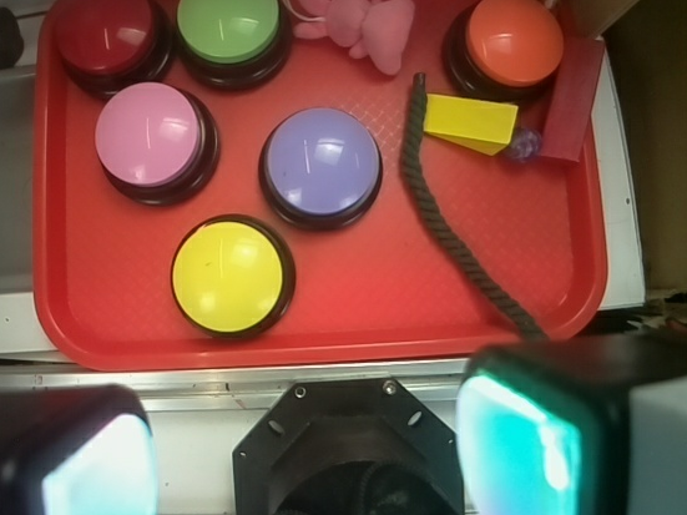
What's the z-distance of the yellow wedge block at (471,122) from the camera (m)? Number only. 0.301
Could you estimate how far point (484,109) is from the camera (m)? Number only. 0.299
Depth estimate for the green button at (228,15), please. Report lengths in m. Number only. 0.274
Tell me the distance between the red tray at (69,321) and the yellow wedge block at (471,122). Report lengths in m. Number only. 0.329
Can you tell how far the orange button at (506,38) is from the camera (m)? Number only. 0.287
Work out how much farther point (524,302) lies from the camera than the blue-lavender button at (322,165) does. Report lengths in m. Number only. 0.042
